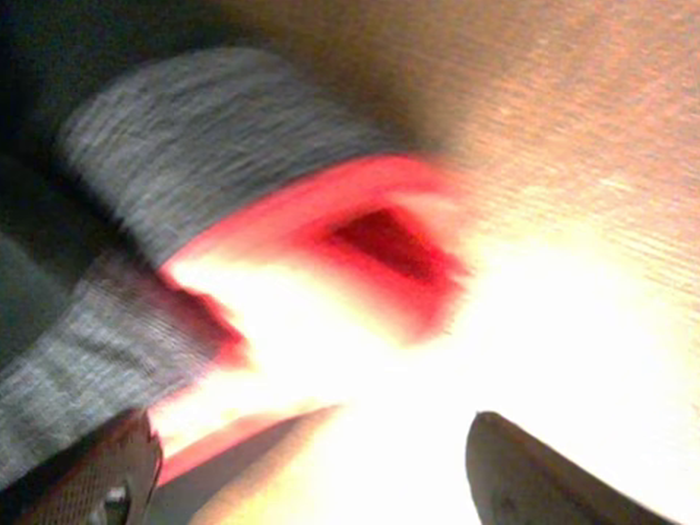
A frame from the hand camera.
Robot self-check: advance 2 centimeters in gripper direction; still short of the red waistband located at (390, 252)? Return a boolean. -> True
how much do we shift the wrist sideways to center the fingers on the red waistband located at (390, 252)
A rough figure will do. -> Just about 2 centimeters right.
